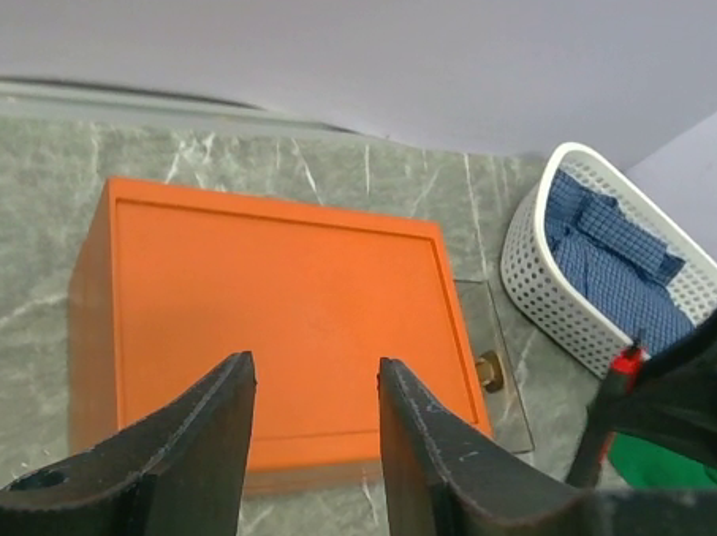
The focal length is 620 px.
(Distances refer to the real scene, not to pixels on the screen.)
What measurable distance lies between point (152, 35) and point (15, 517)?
53.0 centimetres

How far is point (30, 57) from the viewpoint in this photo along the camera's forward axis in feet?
1.632

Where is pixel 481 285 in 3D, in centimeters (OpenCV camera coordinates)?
(13.4, 1.9, 68.0)

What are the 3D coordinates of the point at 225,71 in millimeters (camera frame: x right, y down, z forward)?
(-122, -179, 570)

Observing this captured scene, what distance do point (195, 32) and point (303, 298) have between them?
0.279m

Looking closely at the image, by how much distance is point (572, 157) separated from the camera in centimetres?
73.8

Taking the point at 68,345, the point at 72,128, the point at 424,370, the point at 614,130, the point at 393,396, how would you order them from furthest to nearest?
the point at 614,130 → the point at 72,128 → the point at 68,345 → the point at 424,370 → the point at 393,396

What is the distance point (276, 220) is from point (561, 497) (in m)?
0.324

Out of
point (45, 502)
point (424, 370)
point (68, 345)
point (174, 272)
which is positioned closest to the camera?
point (45, 502)

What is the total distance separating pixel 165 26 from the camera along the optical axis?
501 millimetres

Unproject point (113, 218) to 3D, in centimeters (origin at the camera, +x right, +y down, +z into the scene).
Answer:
(-12.9, -2.6, 32.2)

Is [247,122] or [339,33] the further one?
[247,122]

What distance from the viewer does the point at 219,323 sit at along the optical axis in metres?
0.330

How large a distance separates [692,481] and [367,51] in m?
0.566

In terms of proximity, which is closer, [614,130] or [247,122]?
[247,122]

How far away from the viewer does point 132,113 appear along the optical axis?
21.42 inches

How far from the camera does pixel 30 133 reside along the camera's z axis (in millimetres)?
479

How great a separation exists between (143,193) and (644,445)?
1.917 ft

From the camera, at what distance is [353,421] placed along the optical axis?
1.140ft

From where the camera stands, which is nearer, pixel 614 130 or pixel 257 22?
pixel 257 22

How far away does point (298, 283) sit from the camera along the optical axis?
369 millimetres

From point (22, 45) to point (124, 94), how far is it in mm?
91

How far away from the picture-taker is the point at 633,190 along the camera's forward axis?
0.770 meters
